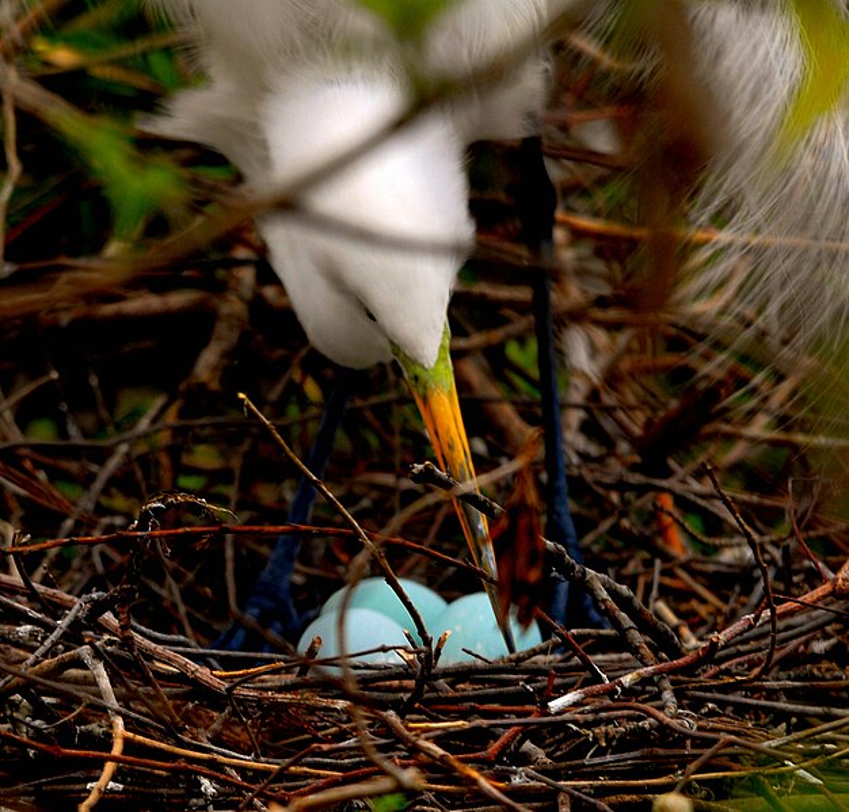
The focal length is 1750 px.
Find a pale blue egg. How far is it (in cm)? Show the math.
Location: (391, 602)
Edge pixels: (332, 594), (445, 607)
Size in pixels = sqrt((445 - 332)^2 + (607 - 594)^2) = 114 px
Physical size: about 4.6 cm
Depth = focal length * physical size / size in pixels = 1750 * 4.6 / 114 = 70.6 cm
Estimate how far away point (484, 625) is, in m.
0.68
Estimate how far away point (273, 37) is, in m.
0.67
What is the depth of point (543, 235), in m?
0.86
